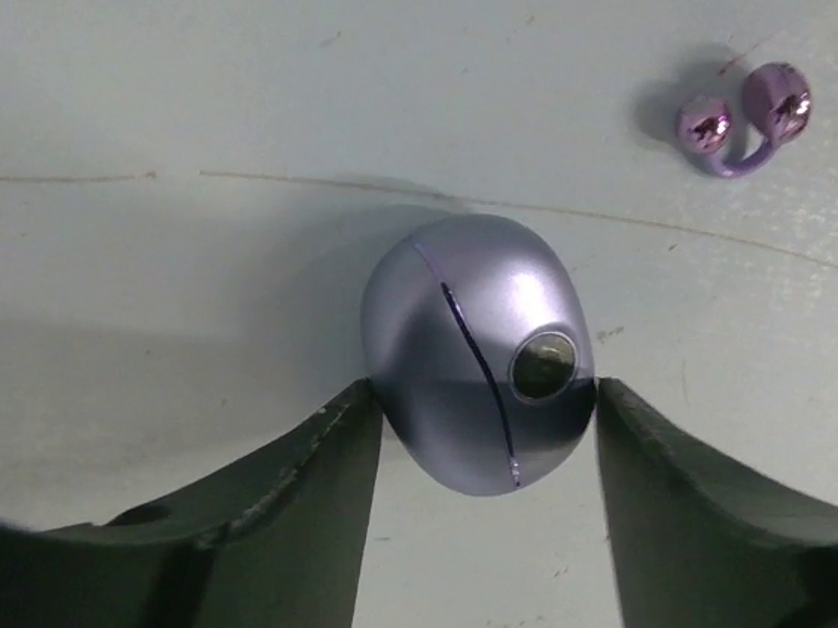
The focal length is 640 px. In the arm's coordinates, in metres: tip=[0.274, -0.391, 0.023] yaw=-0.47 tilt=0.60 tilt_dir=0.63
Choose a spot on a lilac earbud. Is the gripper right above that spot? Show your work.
Lilac earbud: pixel (776, 88)
Where the gripper would land: (487, 395)
Gap right in the image ≈ 0.066 m
Gap up in the image ≈ 0.067 m
Image right, in the arm's axes = (cos(yaw), sin(yaw)) = (cos(-0.47), sin(-0.47)) = (0.892, -0.453)
Image up, in the arm's axes = (-sin(yaw), cos(yaw)) = (0.453, 0.892)
Move = gap right × image right + gap up × image up = 0.066 × (0.892, -0.453) + 0.067 × (0.453, 0.892) = (0.089, 0.030) m
Goal = tip + move = (0.274, -0.391) + (0.089, 0.030) = (0.363, -0.361) m
Length of the move = √(0.089² + 0.030²) = 0.094 m
Lined up (within 0.02 m)? 0.094 ≥ 0.02, so no
